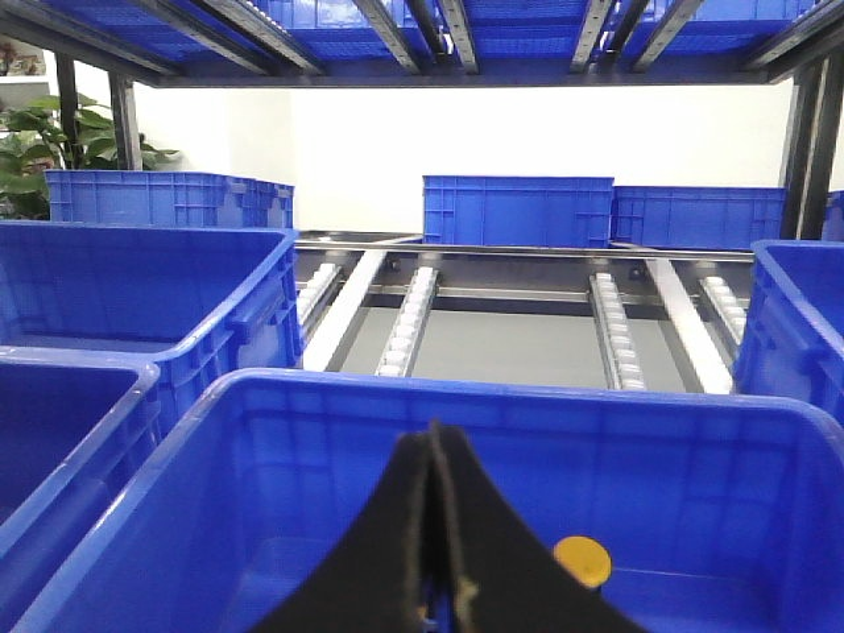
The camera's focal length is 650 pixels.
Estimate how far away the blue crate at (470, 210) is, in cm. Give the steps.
Actual size: about 42.1 cm
Edges: (425, 209), (609, 213)
Apparent size = sqrt((609 - 425)^2 + (213 - 209)^2) = 184 px
Distance from the camera = focal length * actual size / apparent size = 650 * 42.1 / 184 = 148.7 cm
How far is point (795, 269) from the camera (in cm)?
73.3
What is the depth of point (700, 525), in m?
0.490
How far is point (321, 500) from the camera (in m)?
0.532
